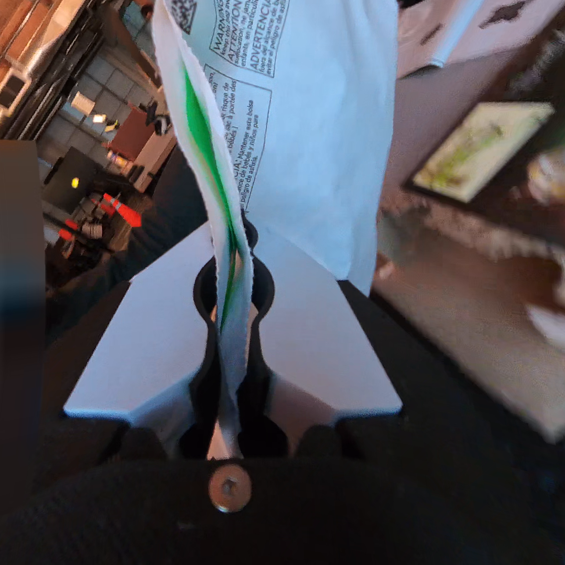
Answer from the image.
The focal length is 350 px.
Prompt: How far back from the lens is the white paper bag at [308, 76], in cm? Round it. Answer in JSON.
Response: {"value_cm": 13}

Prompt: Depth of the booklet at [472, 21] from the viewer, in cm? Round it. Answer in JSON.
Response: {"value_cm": 48}

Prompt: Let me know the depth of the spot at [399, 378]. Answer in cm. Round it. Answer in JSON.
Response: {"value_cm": 8}

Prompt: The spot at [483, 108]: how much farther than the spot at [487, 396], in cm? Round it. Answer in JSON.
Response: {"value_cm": 5}

